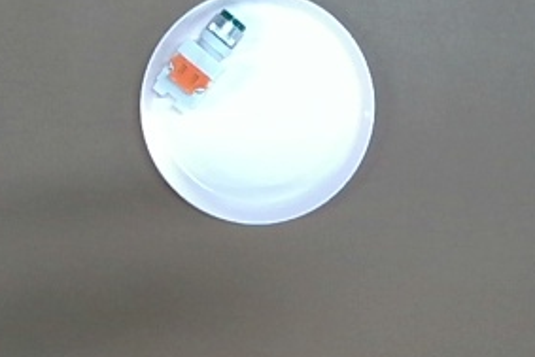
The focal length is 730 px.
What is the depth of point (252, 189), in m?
0.601
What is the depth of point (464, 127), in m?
0.595
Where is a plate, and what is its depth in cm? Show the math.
Position in the image: (282, 144)
Edges: (140, 107), (375, 107)
Span in pixels = 375 - 140 = 235 px
Physical span ≈ 18.6 cm
Depth = focal length × physical span / span in pixels = 730 × 18.6 / 235 = 57.8 cm
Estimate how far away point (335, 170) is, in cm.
59.3
